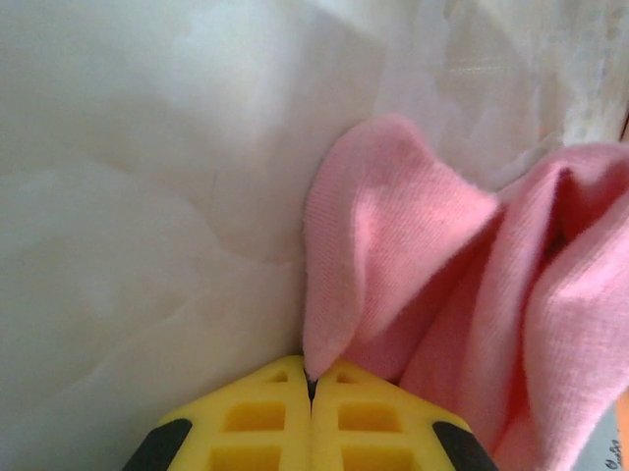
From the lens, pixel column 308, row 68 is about 7.3 centimetres away.
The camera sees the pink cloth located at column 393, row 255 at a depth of 8.2 centimetres.
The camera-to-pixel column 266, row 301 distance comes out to 8.0 centimetres.
